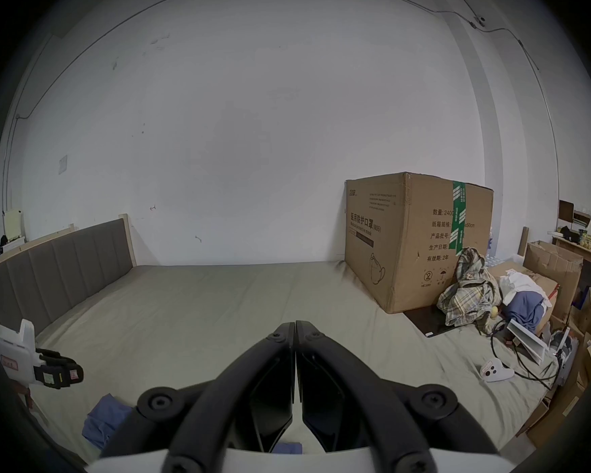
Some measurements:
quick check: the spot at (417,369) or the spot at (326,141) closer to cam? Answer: The spot at (417,369)
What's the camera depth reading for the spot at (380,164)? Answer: 1.068m
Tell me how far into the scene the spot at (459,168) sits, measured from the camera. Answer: 1.081m
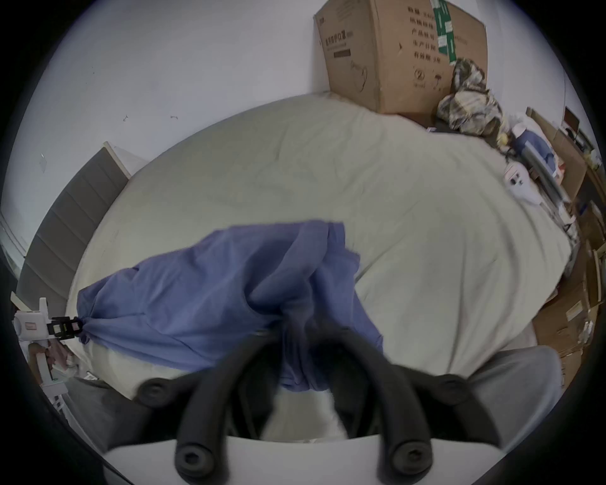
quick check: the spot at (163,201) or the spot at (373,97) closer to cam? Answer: The spot at (163,201)
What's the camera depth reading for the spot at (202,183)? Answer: 0.342m
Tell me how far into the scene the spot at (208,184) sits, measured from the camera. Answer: 0.331m
